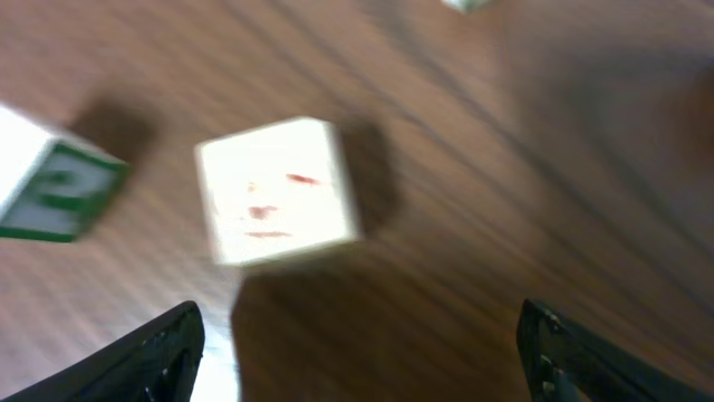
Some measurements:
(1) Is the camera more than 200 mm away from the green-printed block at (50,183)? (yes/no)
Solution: no
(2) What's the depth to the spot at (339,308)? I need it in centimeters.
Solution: 10.8 cm
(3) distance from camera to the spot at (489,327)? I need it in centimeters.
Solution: 10.4 cm
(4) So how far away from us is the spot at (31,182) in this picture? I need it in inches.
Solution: 3.8 in
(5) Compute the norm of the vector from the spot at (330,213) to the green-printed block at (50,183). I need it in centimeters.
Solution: 8.1 cm
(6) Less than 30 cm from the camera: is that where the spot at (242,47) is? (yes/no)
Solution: yes
